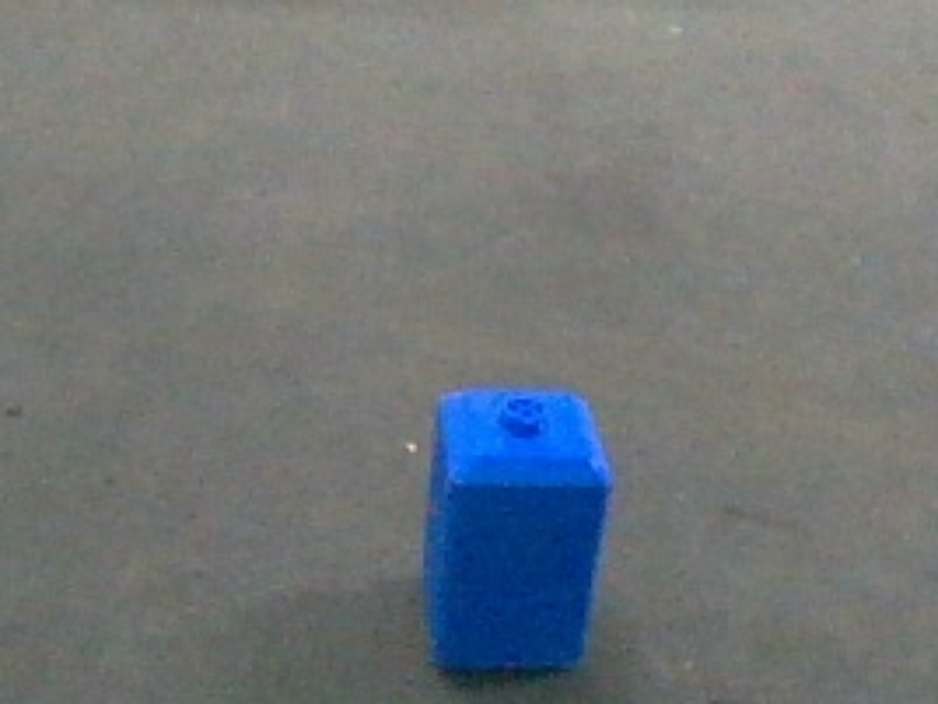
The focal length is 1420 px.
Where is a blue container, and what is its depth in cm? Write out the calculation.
Pixel: (519, 467)
Edge pixels: (505, 671), (528, 392)
Span in the image = sqrt((528 - 505)^2 + (671 - 392)^2) = 280 px
Physical span: about 8.4 cm
Depth = focal length * physical span / span in the image = 1420 * 8.4 / 280 = 42.6 cm
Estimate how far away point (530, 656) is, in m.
0.419
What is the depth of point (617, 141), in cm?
83.9
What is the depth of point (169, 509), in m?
0.490
